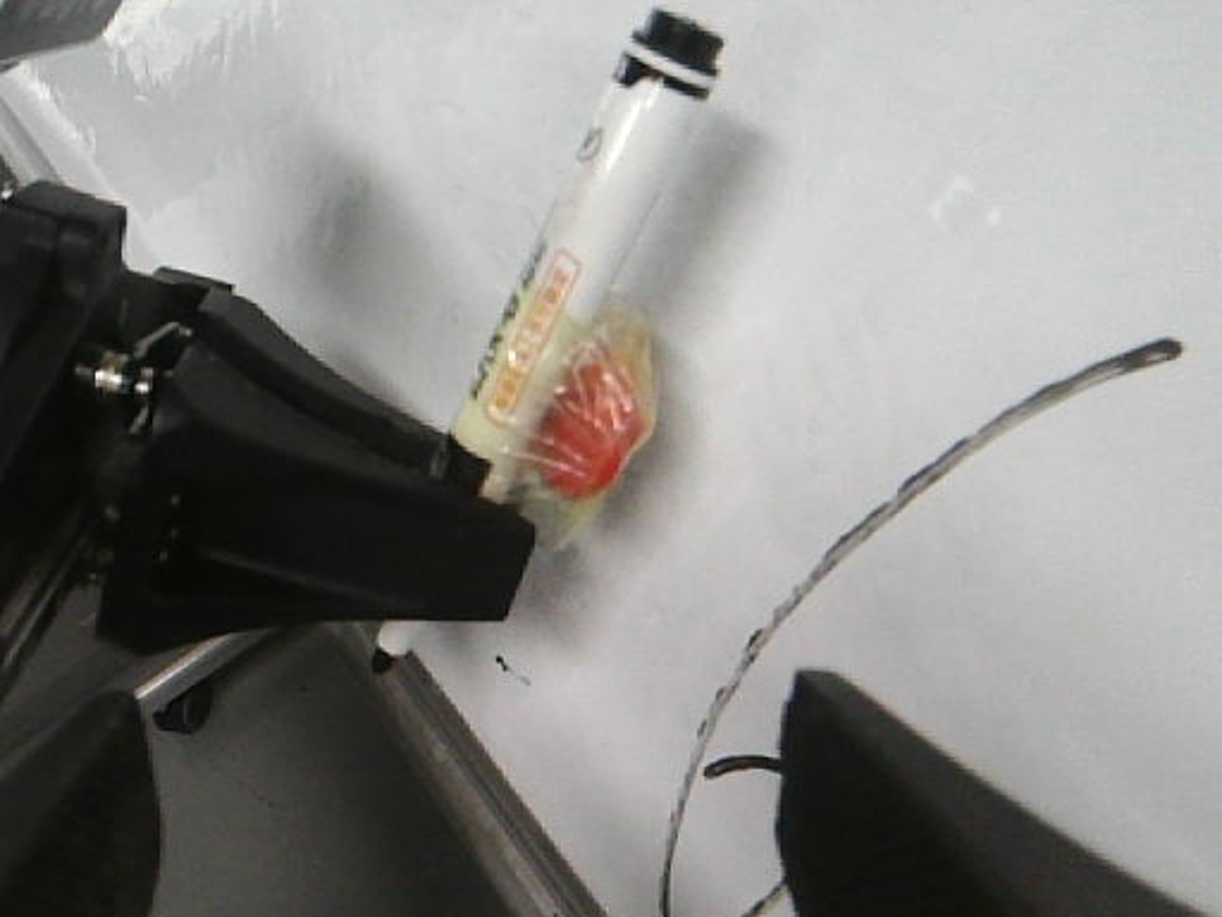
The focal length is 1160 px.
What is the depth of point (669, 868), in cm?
23.9
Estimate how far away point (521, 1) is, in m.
0.273
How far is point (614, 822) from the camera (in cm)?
25.1
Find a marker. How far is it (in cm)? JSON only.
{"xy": [631, 151], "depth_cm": 20.4}
